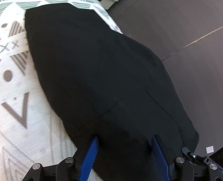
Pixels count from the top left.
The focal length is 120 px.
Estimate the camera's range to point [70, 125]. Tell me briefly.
Roughly 11.5 cm.
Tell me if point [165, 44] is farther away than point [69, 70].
Yes
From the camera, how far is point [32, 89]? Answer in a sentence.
That's 12.0 cm.
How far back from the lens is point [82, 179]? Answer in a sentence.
Its depth is about 5.9 cm.
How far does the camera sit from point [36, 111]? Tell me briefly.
Somewhere near 11.3 cm.
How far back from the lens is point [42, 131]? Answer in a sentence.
Its depth is about 10.8 cm.
